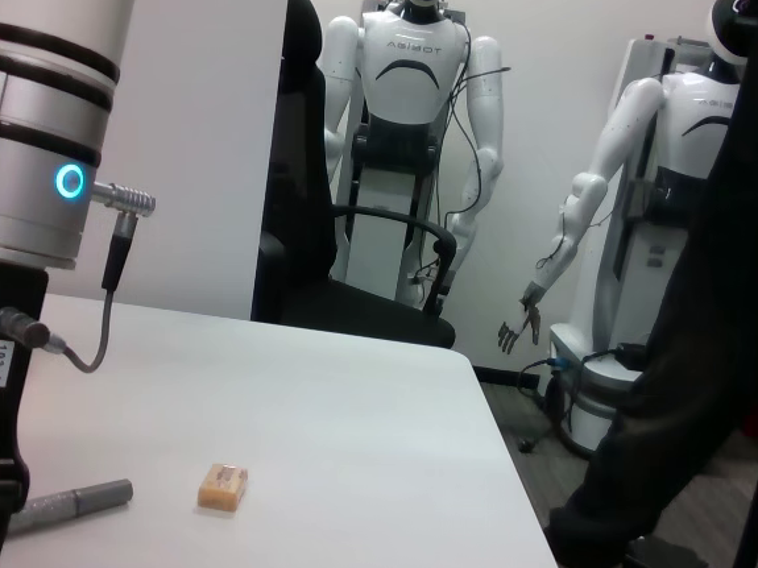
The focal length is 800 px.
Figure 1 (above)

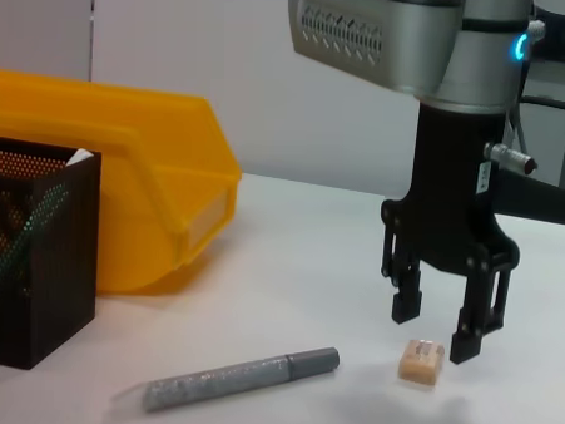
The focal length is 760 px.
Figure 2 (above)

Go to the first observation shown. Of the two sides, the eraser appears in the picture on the left.
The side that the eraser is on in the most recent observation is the right.
